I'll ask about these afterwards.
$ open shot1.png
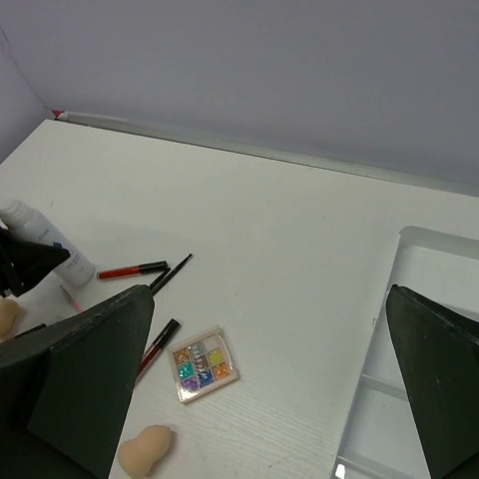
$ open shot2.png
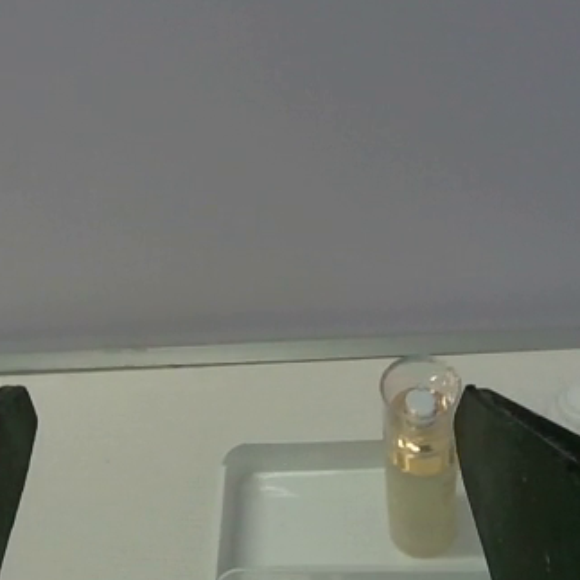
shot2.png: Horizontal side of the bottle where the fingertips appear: left
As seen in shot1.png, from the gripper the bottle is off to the left.
